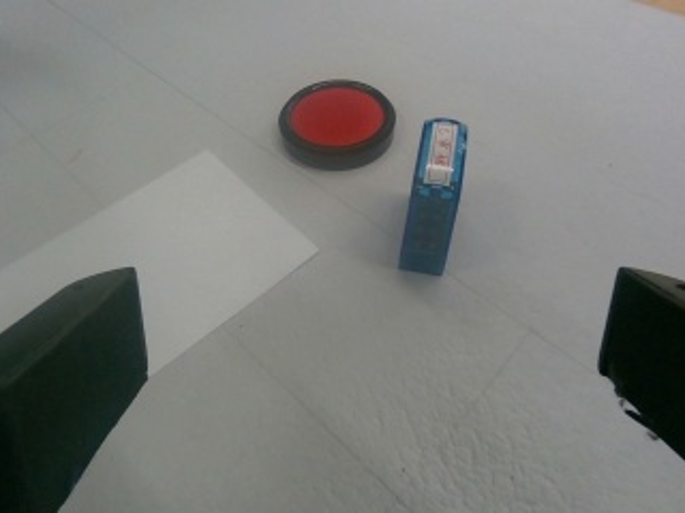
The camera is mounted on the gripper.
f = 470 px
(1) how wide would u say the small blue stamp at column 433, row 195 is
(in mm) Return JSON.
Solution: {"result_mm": 18}
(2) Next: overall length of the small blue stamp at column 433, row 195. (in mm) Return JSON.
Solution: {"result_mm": 71}
